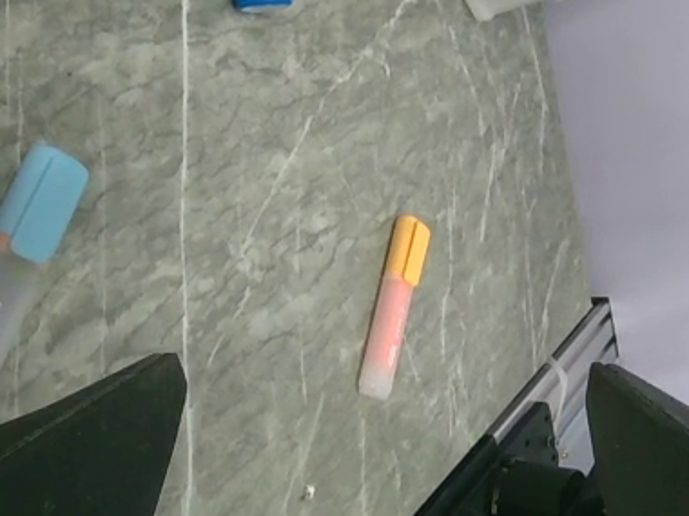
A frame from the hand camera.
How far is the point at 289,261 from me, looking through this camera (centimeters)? 38.7 centimetres.
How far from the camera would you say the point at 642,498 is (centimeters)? 10.8 centimetres.
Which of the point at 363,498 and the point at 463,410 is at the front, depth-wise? The point at 363,498.
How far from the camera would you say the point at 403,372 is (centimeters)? 46.1 centimetres.
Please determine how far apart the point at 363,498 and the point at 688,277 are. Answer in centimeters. 43.5 centimetres.
